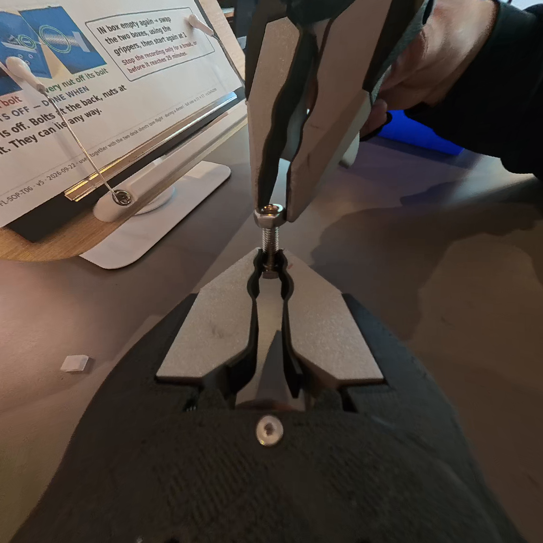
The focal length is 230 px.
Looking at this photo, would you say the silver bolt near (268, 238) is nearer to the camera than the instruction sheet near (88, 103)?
Yes
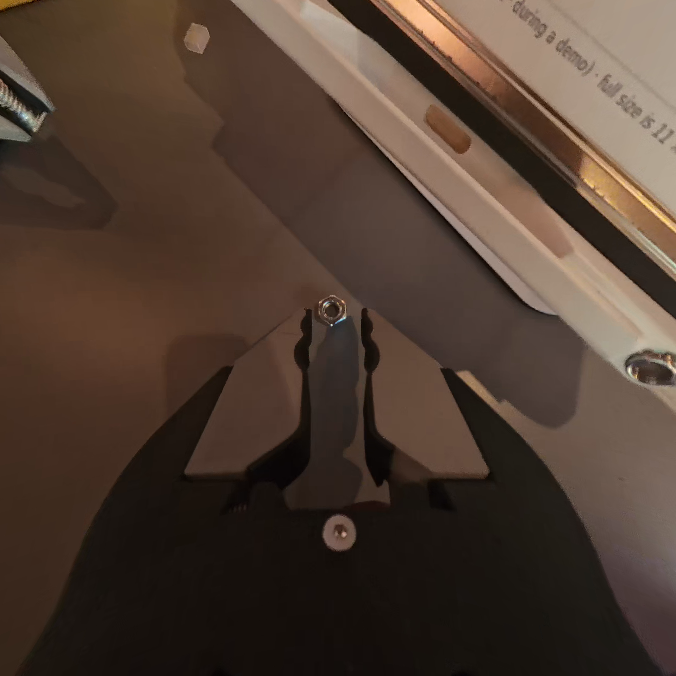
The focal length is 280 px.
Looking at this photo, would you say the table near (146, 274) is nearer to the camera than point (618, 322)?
No
